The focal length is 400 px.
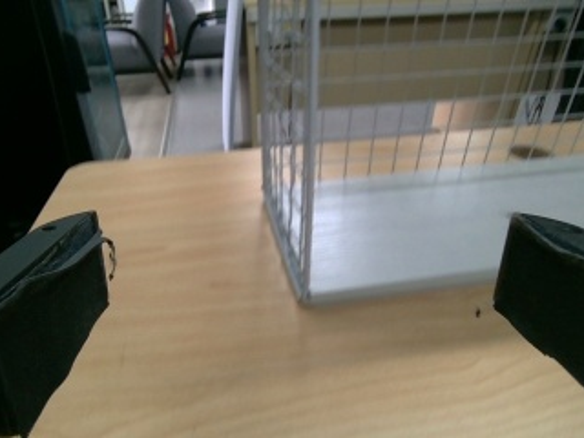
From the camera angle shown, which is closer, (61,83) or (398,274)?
(398,274)

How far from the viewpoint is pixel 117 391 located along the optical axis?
0.712 ft

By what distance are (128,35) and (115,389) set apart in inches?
127.58

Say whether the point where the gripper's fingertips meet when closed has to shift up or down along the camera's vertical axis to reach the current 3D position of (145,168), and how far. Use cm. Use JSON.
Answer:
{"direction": "up", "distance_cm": 6.7}

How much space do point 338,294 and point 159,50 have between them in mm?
3304

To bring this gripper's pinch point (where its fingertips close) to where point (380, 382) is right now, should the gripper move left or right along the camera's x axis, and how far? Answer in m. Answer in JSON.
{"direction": "right", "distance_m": 0.050}

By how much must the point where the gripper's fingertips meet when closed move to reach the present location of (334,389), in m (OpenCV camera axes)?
(0.024, 0.088, 0.110)

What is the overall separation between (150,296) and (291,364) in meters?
0.115

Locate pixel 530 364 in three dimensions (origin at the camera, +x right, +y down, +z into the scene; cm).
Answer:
(13.9, 8.5, 24.3)

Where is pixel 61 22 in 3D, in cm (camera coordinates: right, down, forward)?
(-67.4, -57.4, 109.8)

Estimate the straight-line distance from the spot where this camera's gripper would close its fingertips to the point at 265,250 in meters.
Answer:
0.218

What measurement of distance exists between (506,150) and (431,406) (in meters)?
0.386

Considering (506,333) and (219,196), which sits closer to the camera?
(506,333)

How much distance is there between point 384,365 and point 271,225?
0.163m

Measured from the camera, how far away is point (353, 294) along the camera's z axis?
11.15 inches

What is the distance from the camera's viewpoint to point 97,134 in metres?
1.378

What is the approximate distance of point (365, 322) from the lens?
26.7 cm

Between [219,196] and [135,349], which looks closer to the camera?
[135,349]

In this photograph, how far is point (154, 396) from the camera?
0.215 metres

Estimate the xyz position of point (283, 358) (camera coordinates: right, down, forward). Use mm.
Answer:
(-5, 85, 241)

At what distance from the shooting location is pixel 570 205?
1.229 feet

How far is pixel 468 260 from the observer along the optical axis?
31.0cm

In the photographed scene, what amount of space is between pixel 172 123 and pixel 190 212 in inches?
91.26

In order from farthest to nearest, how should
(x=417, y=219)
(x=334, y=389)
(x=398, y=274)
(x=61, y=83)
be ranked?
(x=61, y=83), (x=417, y=219), (x=398, y=274), (x=334, y=389)

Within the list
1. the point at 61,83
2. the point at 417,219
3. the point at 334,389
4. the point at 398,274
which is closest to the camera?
the point at 334,389

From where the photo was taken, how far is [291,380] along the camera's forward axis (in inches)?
8.98

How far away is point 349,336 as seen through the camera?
25.7 cm
